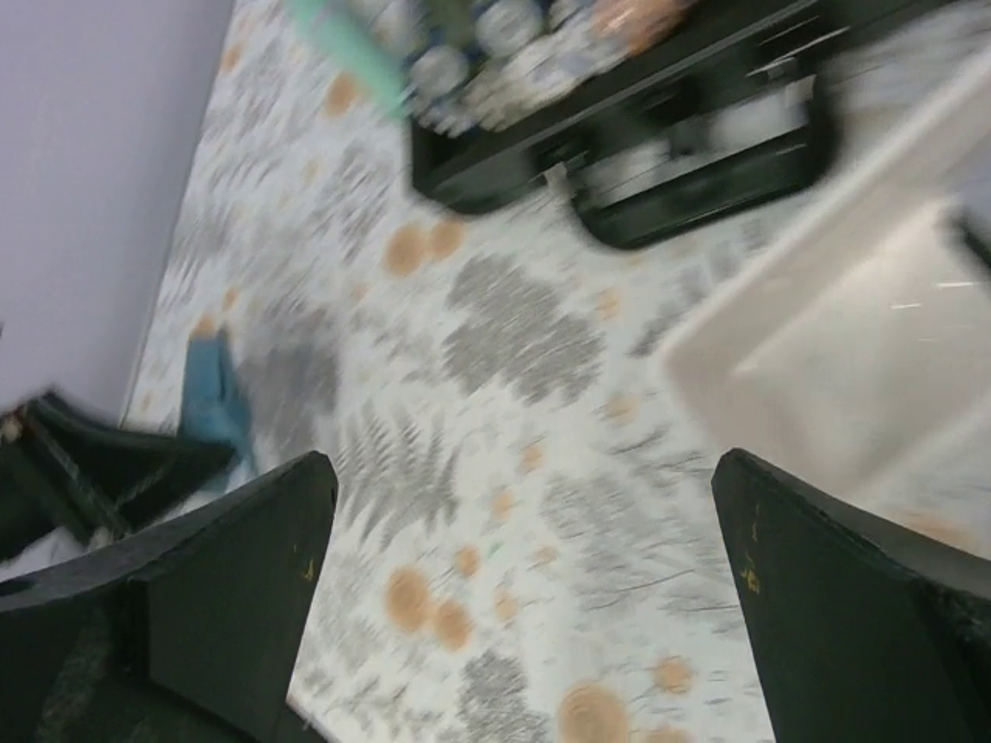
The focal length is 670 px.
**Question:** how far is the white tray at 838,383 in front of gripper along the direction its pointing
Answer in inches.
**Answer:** ~4.0 in

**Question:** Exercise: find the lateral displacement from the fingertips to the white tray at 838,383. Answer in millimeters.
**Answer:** 135 mm to the right

